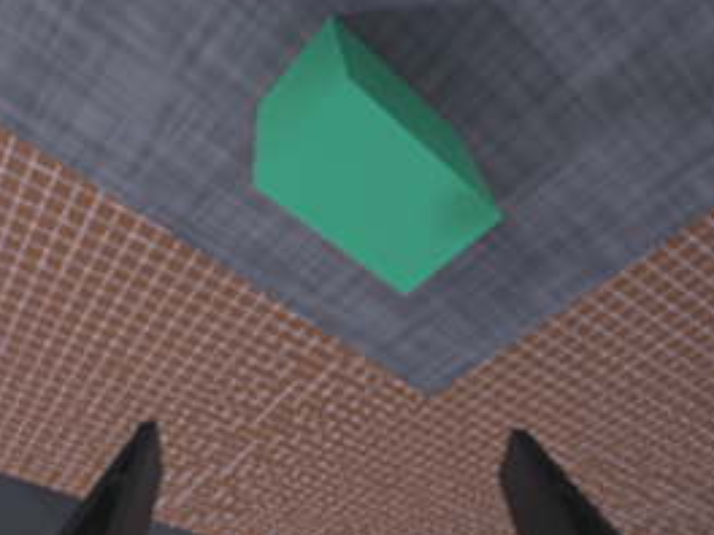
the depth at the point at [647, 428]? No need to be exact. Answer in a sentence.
The depth is 0.43 meters.
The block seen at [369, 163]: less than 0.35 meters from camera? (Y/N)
Y
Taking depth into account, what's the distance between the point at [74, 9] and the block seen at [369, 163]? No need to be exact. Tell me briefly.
Roughly 0.13 meters in a straight line.
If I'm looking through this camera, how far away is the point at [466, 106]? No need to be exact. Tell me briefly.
Around 0.27 meters.
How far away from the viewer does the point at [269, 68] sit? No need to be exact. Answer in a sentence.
It's about 0.25 meters away.
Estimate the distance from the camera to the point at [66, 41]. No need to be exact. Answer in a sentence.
The point at [66, 41] sits about 0.23 meters away.
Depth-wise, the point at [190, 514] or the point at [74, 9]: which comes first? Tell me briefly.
The point at [74, 9], it seems.
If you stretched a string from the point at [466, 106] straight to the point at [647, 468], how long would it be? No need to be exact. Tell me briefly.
Looks like 0.34 meters.
